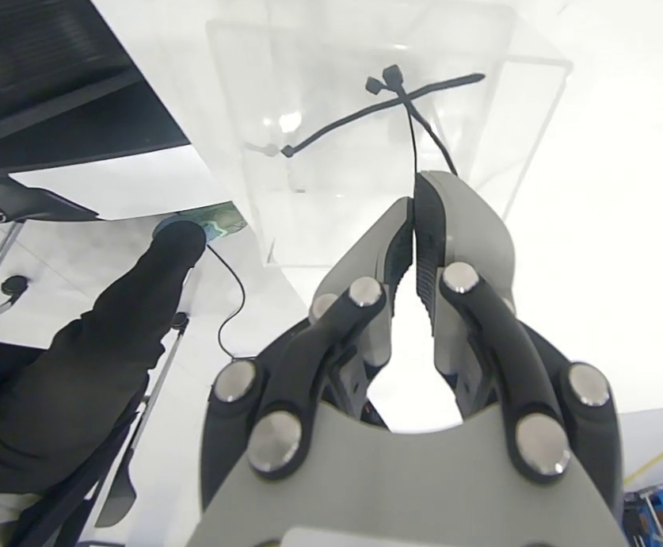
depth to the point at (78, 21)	446 mm
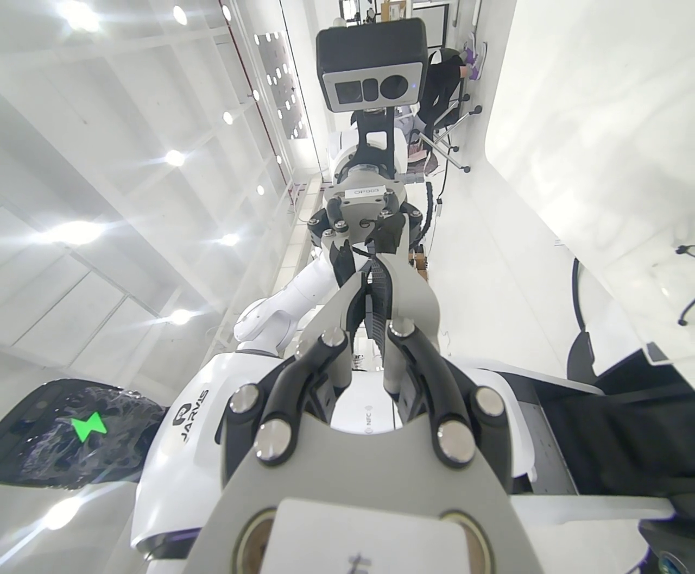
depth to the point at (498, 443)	61 mm
